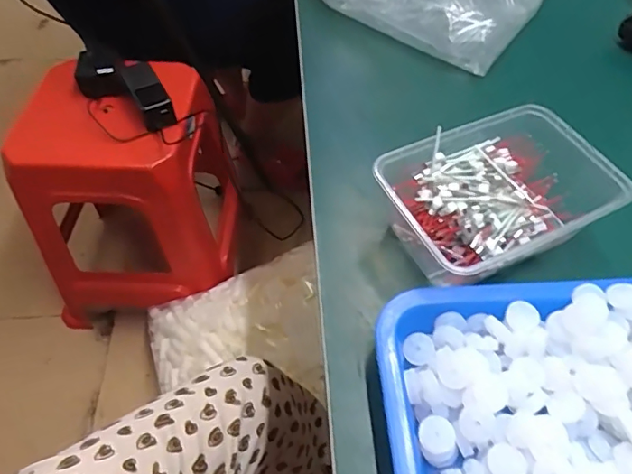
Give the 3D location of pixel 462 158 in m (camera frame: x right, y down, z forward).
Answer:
(0.120, -0.064, 0.410)

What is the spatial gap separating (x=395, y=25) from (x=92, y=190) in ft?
1.938

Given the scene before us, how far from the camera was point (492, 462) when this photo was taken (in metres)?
0.294

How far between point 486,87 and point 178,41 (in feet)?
2.892

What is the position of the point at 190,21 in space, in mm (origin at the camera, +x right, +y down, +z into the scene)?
(-281, -483, 1130)

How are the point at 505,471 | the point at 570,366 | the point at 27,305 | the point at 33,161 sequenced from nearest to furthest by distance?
the point at 505,471 → the point at 570,366 → the point at 33,161 → the point at 27,305

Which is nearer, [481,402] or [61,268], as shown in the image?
[481,402]

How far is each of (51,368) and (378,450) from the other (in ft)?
3.557

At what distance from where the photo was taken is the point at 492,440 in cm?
29.5

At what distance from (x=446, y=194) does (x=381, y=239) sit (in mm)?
68

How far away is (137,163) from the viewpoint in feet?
2.848

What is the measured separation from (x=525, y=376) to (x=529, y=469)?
53 millimetres

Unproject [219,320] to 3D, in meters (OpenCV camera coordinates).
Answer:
(-0.181, 0.158, 0.968)

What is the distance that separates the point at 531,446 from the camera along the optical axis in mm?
293

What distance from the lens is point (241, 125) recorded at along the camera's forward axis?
61.73 inches

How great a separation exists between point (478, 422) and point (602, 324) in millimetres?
107

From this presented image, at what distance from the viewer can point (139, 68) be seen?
3.324ft

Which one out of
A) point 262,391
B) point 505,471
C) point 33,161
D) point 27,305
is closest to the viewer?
point 505,471

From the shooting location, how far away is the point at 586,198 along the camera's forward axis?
417 millimetres

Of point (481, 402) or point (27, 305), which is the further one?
point (27, 305)

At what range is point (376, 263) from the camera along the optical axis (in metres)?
0.418

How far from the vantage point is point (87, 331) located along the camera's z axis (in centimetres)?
120.9

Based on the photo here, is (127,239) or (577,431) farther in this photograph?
(127,239)
